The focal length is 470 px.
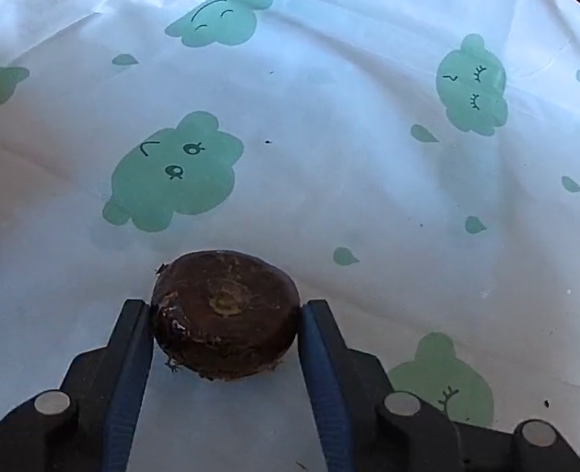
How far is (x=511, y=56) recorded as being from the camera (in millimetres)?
234

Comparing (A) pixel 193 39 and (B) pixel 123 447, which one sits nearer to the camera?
(B) pixel 123 447

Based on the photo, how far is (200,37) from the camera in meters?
0.23

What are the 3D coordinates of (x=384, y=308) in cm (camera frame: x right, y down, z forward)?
(3.1, 2.3, 14.9)

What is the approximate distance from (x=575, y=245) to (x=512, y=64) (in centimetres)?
11.4

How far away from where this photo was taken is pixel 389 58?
0.774ft

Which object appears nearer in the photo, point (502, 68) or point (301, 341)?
point (301, 341)

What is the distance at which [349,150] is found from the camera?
191 mm

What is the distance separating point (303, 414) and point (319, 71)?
16.1cm

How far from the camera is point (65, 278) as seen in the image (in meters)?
0.14

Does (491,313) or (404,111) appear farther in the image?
(404,111)

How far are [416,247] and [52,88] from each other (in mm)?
175

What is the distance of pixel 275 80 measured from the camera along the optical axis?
21.6 cm

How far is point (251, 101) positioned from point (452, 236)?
104 mm

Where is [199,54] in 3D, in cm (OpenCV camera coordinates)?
(-4.5, -9.2, 22.4)

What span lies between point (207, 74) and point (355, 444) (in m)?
0.19

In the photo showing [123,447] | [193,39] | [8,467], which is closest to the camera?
[8,467]

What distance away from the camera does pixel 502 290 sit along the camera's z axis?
159mm

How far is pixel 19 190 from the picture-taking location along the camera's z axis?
15.5 centimetres

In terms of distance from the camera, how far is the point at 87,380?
8.4 cm

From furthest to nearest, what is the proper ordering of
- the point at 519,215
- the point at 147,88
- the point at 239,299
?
1. the point at 147,88
2. the point at 519,215
3. the point at 239,299

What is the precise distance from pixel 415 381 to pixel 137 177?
120 millimetres

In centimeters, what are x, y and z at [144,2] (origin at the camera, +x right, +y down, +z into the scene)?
(-8.6, -14.2, 25.2)
